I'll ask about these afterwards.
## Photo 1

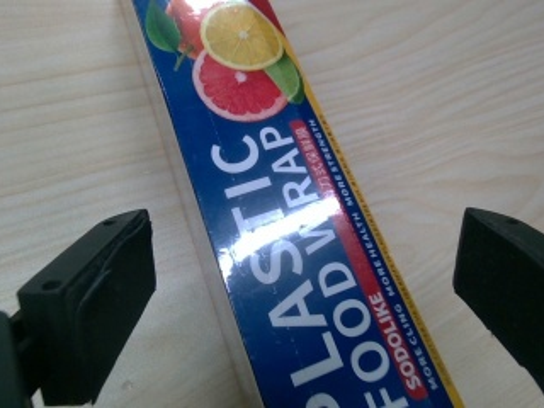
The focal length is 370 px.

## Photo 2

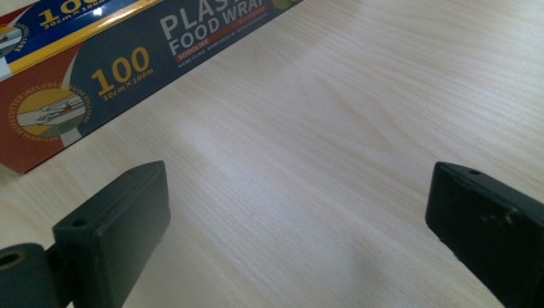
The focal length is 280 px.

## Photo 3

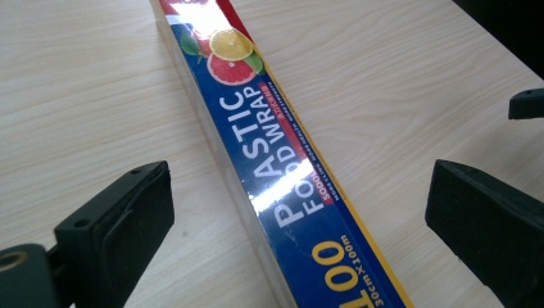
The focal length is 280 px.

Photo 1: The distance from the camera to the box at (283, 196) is 4 inches.
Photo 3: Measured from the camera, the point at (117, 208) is 3 inches away.
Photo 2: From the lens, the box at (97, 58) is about 6 inches away.
